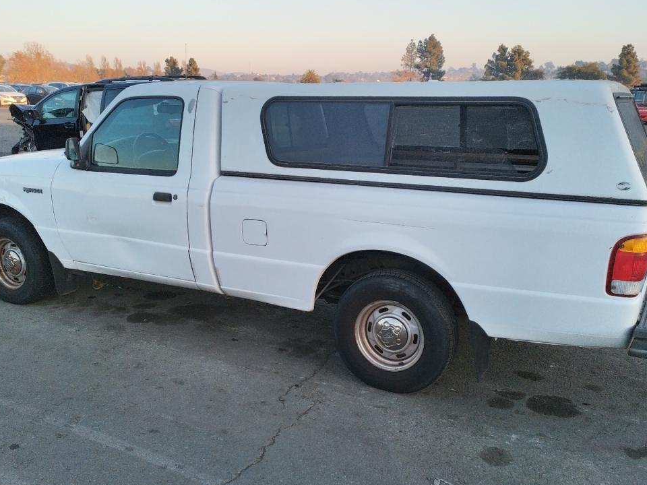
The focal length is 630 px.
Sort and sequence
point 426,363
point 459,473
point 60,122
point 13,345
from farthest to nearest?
point 60,122 > point 13,345 > point 426,363 > point 459,473

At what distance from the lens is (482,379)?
440 centimetres

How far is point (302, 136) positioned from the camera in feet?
14.0

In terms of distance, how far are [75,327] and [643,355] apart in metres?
4.25

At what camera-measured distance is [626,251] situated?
333 centimetres

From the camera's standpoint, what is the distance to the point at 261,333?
522 centimetres

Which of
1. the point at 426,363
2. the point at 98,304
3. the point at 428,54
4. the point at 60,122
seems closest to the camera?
the point at 426,363

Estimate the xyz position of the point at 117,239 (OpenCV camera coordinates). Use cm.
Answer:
(-164, -2, 496)

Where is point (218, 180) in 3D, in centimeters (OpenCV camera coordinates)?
(-75, -44, 446)

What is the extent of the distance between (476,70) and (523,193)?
8046 centimetres

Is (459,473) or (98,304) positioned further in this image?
(98,304)

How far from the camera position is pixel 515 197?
3.57 metres

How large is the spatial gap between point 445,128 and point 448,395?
174 centimetres

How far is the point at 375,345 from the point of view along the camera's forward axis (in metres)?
4.20

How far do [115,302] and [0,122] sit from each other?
25980 mm

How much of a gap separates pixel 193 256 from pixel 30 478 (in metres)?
1.91

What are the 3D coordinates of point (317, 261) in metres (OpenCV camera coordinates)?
(-0.04, 0.13, 4.17)

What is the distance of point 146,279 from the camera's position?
503 centimetres

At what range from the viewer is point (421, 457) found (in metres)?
3.45

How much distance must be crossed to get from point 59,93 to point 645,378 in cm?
1122

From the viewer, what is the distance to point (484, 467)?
11.0ft

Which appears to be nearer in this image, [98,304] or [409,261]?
[409,261]

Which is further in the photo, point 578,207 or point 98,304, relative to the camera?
point 98,304
